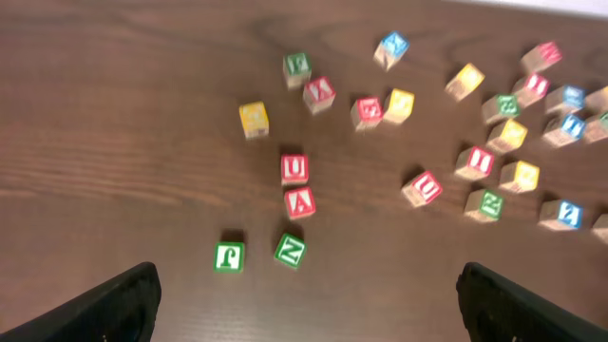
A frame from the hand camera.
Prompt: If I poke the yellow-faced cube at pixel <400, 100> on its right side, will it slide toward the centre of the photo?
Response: yes

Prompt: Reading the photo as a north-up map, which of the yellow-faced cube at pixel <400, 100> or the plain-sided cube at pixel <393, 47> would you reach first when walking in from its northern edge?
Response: the plain-sided cube

